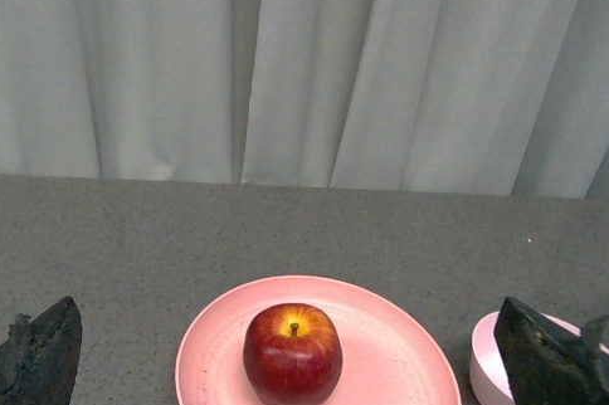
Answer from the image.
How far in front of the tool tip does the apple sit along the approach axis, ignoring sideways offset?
0.190 m
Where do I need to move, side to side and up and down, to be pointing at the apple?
right by 0.030 m, down by 0.199 m
